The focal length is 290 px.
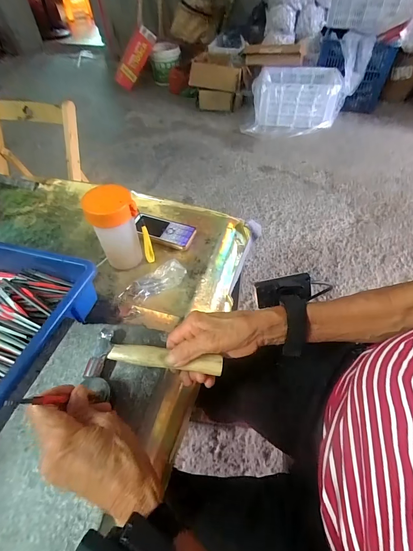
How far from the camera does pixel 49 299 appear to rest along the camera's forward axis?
41.6cm

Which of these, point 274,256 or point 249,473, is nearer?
point 249,473

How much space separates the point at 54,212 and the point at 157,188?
39.46 inches

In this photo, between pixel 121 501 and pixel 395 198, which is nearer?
pixel 121 501

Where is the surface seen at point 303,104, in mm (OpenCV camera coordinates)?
(629, -1112, 1902)

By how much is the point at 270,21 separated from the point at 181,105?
81.3cm

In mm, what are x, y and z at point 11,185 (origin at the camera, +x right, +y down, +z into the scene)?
(-436, -201, 657)

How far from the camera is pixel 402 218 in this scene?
4.539ft

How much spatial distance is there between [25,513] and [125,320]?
0.778 feet

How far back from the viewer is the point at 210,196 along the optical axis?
1.539 m

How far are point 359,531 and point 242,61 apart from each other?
2.376 m

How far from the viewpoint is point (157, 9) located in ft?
6.974

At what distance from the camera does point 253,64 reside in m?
1.930

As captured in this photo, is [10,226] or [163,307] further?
[10,226]

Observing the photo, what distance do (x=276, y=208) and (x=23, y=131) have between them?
1.437 m

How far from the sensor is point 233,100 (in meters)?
2.144

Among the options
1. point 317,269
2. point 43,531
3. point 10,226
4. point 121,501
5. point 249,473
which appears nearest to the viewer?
point 121,501

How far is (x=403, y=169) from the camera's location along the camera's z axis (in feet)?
5.574

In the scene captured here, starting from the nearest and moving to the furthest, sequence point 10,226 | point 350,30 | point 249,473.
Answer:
point 10,226, point 249,473, point 350,30

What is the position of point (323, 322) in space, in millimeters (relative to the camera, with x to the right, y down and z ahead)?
(128, 52, 322)

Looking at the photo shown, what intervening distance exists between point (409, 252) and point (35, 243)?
4.472ft

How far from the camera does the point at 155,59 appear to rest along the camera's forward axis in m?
2.242

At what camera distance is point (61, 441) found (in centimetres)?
20.8
